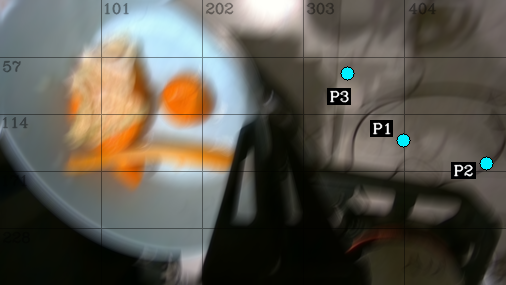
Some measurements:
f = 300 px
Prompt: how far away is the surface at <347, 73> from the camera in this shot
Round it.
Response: 71 cm.

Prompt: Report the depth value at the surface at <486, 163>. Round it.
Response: 76 cm.

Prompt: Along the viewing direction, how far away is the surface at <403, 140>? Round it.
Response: 77 cm.

